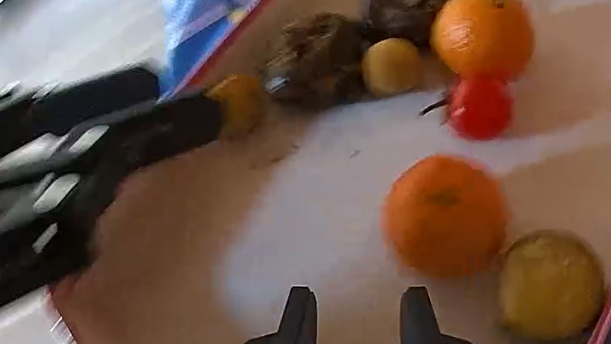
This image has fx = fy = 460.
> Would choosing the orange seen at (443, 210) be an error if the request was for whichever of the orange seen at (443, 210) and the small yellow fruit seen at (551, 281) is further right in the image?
Yes
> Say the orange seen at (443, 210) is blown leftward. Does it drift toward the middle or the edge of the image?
The middle
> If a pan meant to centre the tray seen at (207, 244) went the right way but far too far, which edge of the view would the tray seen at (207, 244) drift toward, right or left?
Right
